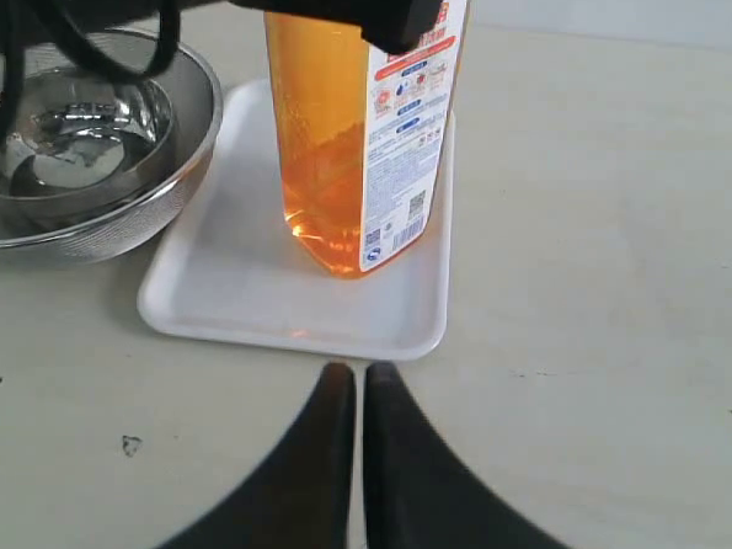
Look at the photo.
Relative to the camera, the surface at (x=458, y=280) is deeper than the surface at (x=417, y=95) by 9.9 cm.
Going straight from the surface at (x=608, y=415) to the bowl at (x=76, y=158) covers 38.4 cm.
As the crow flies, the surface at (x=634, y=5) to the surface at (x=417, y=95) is 37.5 cm.
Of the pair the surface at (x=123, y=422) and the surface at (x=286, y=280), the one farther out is the surface at (x=286, y=280).
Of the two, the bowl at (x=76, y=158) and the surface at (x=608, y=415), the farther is the bowl at (x=76, y=158).
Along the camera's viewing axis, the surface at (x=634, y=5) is 56.3 cm out.
